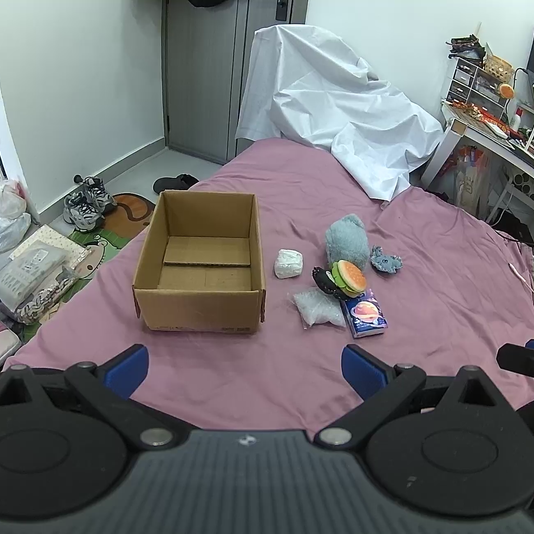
**Copying the photo's arrangement of the small grey-blue plush @ x=385, y=258 and the white wad onto a shelf, which side would the small grey-blue plush @ x=385, y=258 occupy, left or right? Return JSON.**
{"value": "right"}

**Suppose the image is rotated so its left edge becomes the top edge. Would the white wad be above or below the small grey-blue plush @ x=385, y=258? Return JSON.**
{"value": "above"}

**Does moving the burger plush @ x=351, y=277 to the image centre require decreasing its x-coordinate? Return JSON.**
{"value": "yes"}

